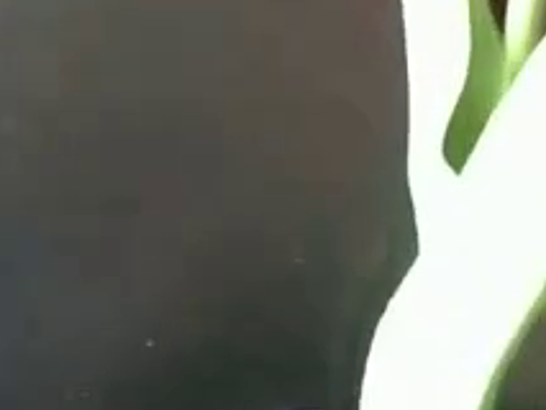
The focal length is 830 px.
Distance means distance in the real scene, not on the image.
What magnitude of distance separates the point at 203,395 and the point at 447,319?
34mm

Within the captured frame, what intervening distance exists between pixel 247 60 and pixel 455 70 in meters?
0.027

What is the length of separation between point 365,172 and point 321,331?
0.069ft

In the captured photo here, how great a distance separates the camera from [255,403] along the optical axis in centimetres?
10.4

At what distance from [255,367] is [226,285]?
0.011m

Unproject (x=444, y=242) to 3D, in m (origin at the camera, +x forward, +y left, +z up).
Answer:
(0.090, -0.019, -0.004)

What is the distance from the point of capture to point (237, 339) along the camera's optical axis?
10.5cm

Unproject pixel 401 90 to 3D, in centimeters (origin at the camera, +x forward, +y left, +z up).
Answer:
(10.9, -1.7, 1.4)

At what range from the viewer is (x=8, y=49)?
0.360ft

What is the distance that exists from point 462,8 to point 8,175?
59 millimetres

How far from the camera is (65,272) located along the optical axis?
0.348 ft

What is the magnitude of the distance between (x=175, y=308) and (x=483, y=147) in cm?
4.3

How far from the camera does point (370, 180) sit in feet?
0.351

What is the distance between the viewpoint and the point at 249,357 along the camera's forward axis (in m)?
0.104

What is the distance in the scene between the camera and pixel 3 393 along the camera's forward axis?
0.342ft

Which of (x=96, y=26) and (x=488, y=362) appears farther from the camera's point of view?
(x=96, y=26)

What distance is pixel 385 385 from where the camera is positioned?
0.092 meters

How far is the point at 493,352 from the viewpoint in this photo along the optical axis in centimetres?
8.6

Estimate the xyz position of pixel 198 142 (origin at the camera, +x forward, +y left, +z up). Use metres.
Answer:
(0.108, 0.009, 0.008)
